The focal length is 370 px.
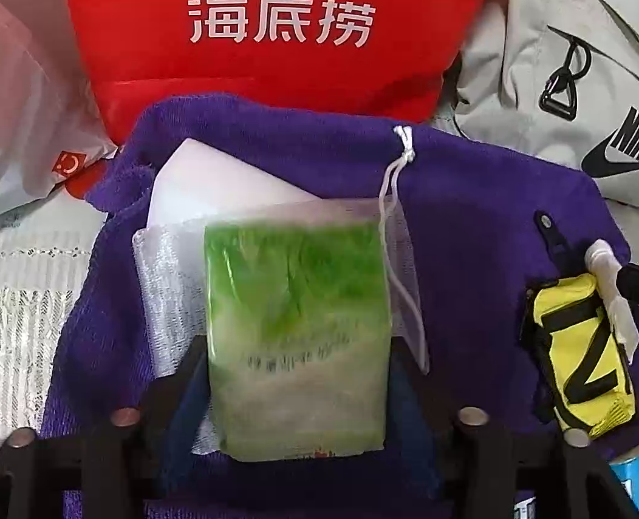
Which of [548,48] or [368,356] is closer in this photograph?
[368,356]

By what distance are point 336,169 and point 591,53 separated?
22.0cm

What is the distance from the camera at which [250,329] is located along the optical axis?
106 millimetres

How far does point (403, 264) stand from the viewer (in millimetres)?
145

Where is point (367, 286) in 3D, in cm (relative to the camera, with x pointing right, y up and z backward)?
(1.5, -0.8, -11.3)

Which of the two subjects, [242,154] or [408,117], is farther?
[408,117]

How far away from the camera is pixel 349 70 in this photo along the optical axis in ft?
0.641

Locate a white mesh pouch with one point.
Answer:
[184,252]

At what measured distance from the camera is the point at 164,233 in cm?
11.9

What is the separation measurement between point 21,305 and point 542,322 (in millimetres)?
292

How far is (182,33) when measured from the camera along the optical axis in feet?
0.517

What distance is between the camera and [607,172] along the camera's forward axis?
0.248 m

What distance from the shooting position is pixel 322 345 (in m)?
0.107

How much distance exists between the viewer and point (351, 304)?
0.366ft

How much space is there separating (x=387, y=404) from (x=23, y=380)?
173mm

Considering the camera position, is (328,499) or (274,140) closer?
(328,499)

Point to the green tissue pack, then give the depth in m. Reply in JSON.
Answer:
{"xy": [299, 332], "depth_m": 0.107}

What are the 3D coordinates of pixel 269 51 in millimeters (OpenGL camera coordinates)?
(-26, 112, -177)
